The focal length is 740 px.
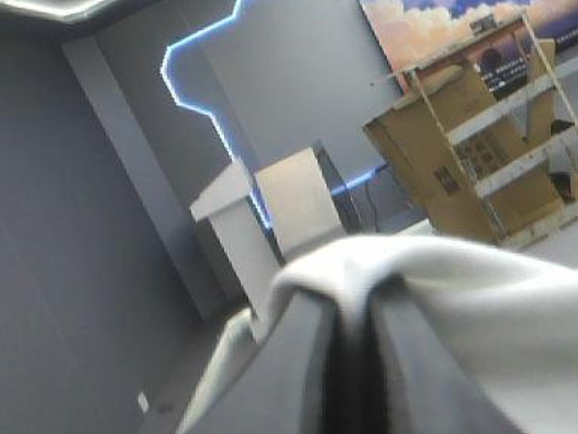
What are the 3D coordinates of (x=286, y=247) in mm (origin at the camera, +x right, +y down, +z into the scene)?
(-12, 191, 4735)

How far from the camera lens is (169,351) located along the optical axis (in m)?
4.952

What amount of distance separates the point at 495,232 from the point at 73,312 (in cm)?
224.4

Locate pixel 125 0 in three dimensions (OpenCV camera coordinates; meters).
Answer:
(-1.140, -1.511, 5.183)

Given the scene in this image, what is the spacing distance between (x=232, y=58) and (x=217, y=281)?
1670 millimetres

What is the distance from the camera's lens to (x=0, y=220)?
3.729 m

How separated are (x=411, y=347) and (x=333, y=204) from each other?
456.0 centimetres

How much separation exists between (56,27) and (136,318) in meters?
2.039

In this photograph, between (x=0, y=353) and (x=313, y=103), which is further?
(x=313, y=103)

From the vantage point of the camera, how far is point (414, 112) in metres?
4.029

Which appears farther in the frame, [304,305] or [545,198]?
[545,198]

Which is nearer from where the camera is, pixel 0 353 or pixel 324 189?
pixel 0 353

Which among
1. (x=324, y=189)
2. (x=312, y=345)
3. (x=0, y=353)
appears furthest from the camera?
(x=324, y=189)

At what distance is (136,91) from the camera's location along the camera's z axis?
5546 mm

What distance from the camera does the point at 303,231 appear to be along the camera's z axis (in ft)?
15.418

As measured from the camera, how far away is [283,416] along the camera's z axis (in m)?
0.079

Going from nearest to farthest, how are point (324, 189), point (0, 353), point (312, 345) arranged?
1. point (312, 345)
2. point (0, 353)
3. point (324, 189)

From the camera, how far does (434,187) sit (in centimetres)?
409.0

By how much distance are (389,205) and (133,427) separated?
6.890 feet

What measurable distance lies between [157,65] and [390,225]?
2070 millimetres

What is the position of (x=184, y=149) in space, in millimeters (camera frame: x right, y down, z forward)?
(-763, -493, 5502)

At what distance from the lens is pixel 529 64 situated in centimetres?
405.2

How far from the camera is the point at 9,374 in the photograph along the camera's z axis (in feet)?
10.806
